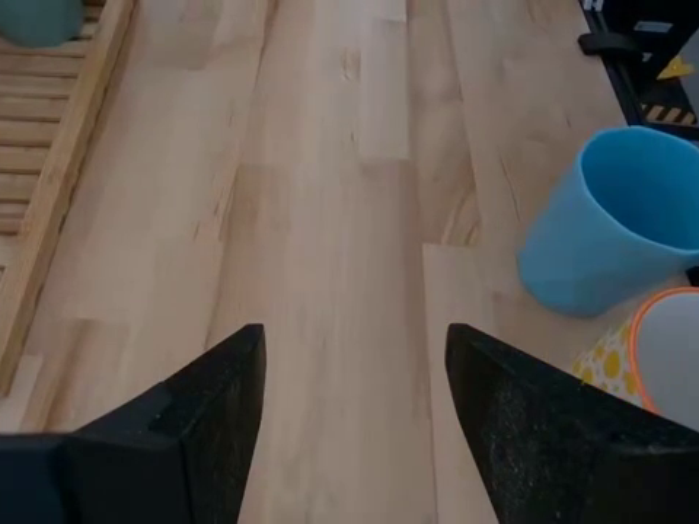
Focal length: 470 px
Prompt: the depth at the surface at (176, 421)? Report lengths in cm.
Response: I'd estimate 6.1 centimeters.

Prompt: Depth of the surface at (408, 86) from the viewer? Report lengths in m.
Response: Roughly 0.432 meters.

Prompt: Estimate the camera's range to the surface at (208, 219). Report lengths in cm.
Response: I'd estimate 33.2 centimeters.

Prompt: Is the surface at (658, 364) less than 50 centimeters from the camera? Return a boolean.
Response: True

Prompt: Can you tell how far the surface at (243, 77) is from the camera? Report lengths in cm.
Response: Roughly 41.2 centimeters from the viewpoint.

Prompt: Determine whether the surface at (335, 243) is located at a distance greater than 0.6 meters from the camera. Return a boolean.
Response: False

